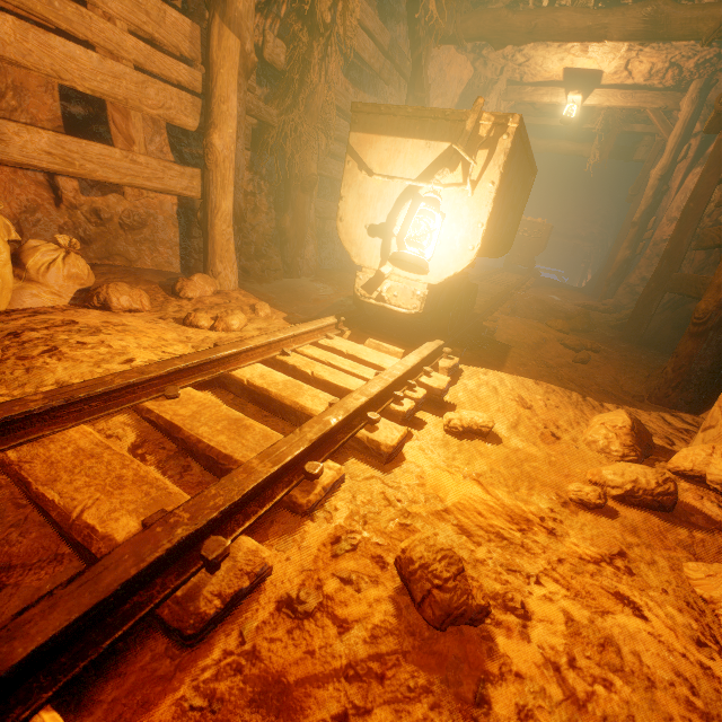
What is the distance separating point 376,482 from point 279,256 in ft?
12.3

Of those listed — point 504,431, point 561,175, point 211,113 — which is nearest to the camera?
point 504,431

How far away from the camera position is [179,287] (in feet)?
10.5

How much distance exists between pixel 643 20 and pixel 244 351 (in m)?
6.38

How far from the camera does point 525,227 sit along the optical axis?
9.80 metres

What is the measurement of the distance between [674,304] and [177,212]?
22.2 feet

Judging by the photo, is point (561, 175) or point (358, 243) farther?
point (561, 175)

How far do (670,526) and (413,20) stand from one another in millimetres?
6273

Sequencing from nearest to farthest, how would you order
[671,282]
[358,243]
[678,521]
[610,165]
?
[678,521], [358,243], [671,282], [610,165]

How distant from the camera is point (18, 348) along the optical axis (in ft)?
5.26

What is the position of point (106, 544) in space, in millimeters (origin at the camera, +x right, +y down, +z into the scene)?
(-596, 429, 846)

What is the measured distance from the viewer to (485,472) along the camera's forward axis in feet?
5.43

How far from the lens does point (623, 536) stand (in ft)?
4.51

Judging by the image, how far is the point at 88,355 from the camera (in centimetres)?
168

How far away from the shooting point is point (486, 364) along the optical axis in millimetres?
2789

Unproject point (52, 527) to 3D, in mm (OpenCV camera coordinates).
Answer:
(-781, 421, 914)

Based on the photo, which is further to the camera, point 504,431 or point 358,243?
point 358,243

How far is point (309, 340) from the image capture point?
7.68 ft

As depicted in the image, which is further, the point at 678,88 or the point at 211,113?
the point at 678,88

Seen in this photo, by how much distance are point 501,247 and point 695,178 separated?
6.90 meters

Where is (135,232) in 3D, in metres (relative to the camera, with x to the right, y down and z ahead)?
(-2.16, -1.23, 3.46)

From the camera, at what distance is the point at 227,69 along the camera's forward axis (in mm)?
2941

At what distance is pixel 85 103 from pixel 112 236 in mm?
1023
